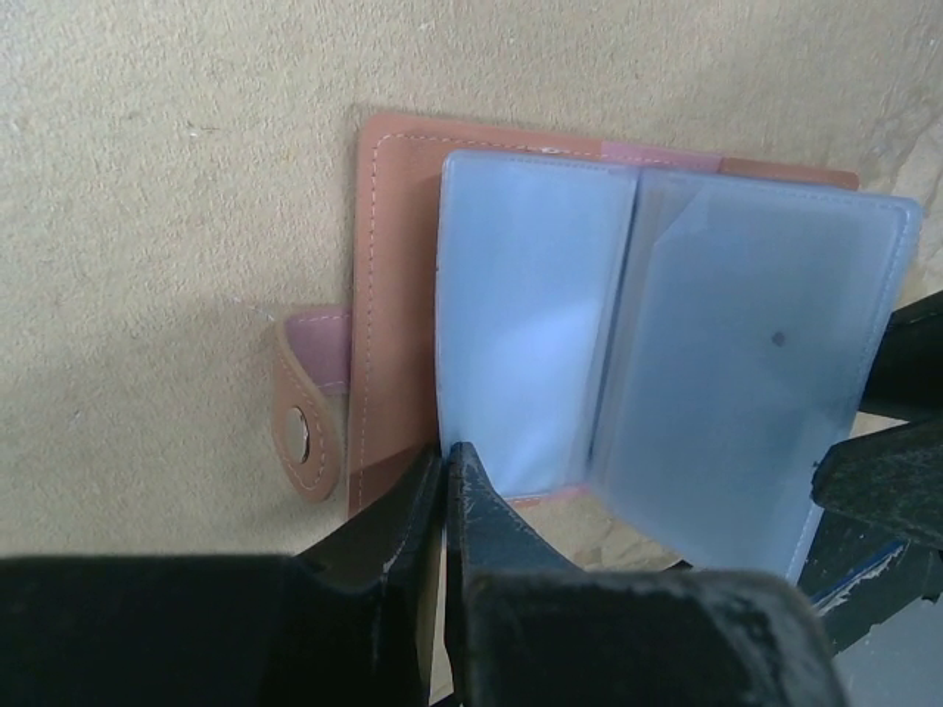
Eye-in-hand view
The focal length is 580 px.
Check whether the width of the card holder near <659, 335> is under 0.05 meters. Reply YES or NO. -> NO
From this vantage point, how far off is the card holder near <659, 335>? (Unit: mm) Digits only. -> 143
